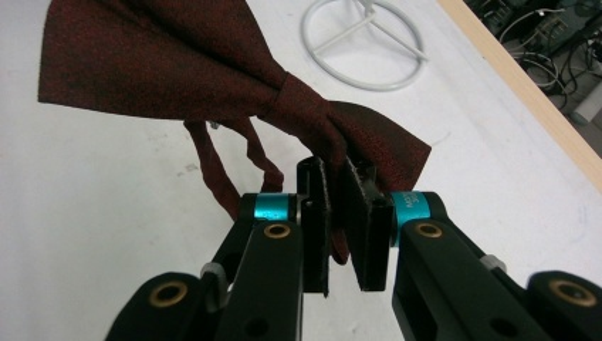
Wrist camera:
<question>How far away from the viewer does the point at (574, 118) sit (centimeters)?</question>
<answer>121.0</answer>
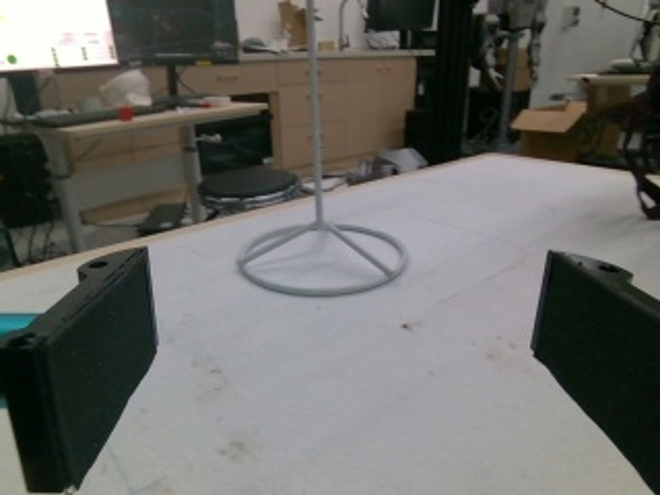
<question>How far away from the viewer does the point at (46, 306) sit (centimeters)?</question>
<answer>30.1</answer>
